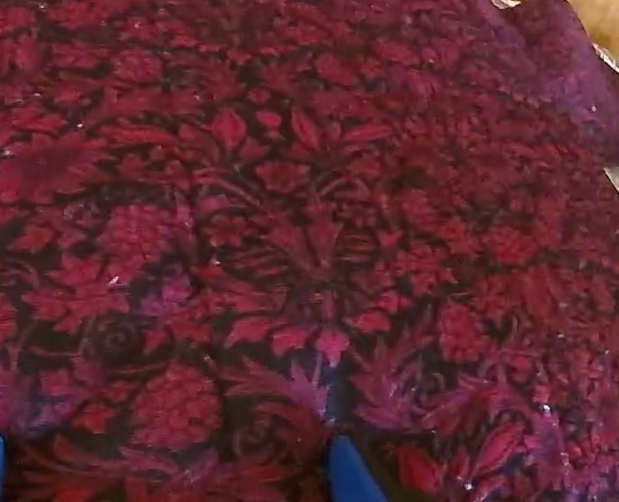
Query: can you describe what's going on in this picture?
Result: a dark fabric with a dense red and pink pattern of leaves, flowers and grape-like clusters fills almost the whole view. two blue gripper tips poke in from the bottom, and a bit of a tan surface shows at the top right corner.
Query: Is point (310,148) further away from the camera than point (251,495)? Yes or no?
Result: yes
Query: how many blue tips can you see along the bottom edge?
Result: there are two, though the left one is only just in view.
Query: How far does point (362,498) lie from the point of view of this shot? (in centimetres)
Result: 9.7
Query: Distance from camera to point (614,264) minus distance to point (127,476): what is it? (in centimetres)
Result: 12.5
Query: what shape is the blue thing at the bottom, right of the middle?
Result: tapered, with a rounded tip
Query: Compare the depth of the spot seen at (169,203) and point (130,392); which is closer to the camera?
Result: point (130,392)
